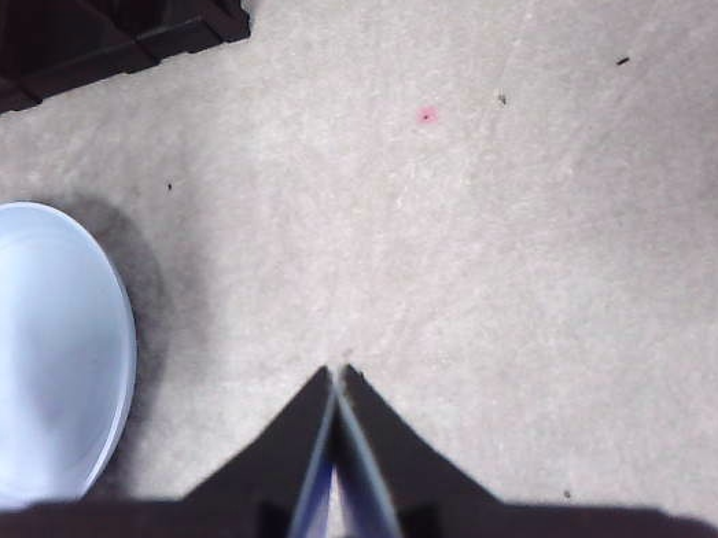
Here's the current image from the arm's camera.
- measured depth of the spot at [574, 297]: 272 mm
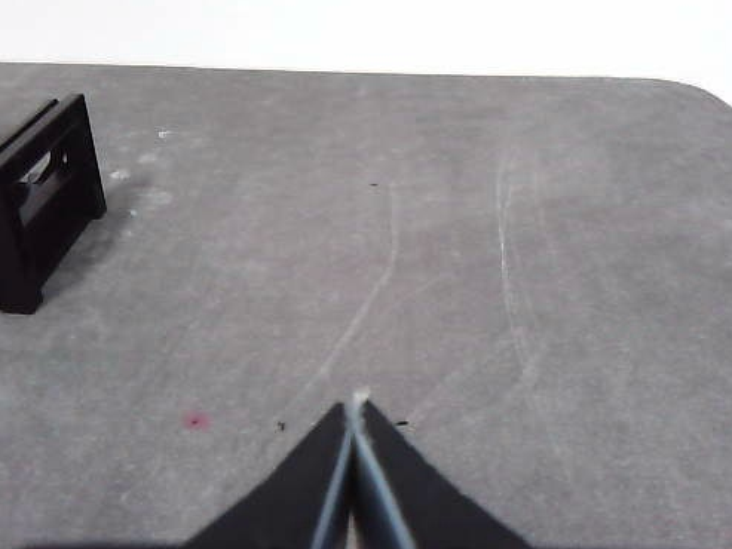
- measured depth of the spot at [40, 382]: 300 mm
